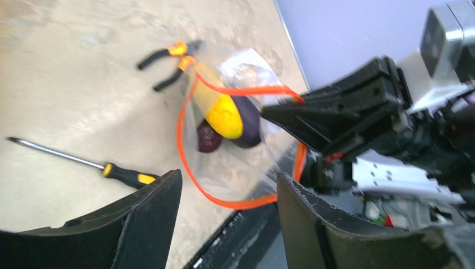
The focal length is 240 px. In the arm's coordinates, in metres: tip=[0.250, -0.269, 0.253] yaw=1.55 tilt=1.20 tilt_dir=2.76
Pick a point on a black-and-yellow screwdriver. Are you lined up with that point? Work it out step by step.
Black-and-yellow screwdriver: pixel (133, 177)
Going straight down, the gripper lands at: (114, 181)
Error right in the picture ≈ 0.018 m
Error up in the picture ≈ 0.006 m
Picture right, in the arm's axes = (cos(yaw), sin(yaw)) = (cos(1.55), sin(1.55)) = (0.021, 1.000)
Picture up, in the arm's axes = (-sin(yaw), cos(yaw)) = (-1.000, 0.021)
Move = error right * picture right + error up * picture up = 0.018 * (0.021, 1.000) + 0.006 * (-1.000, 0.021) = (-0.006, 0.018) m
New position = tip + move = (0.250, -0.269) + (-0.006, 0.018) = (0.244, -0.251) m
Distance to move = sqrt((-0.006)^2 + 0.018^2) = 0.019 m
Lined up (within 0.02 m)? 0.019 < 0.02, so yes
